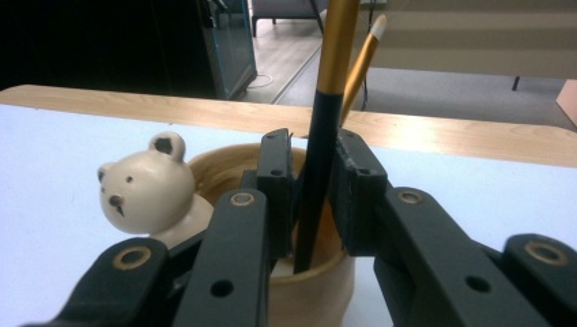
| more distant: the spot at pixel (187,21) or the round wooden cup located at (225,169) | The spot at pixel (187,21). |
| the spot at pixel (48,187) ↔ the round wooden cup located at (225,169) distance | 20.2 centimetres. |
| the spot at pixel (530,27) range from camera | 108.9 centimetres. |
| the spot at pixel (355,190) ↔ the spot at pixel (287,156) distance | 2.2 centimetres. |
| which nearer the spot at pixel (240,64) vs the spot at pixel (44,241) | The spot at pixel (44,241). |
| the spot at pixel (287,156) distance from lens | 8.4 centimetres. |
| the spot at pixel (48,187) or the spot at pixel (355,190) nearer camera | The spot at pixel (355,190). |
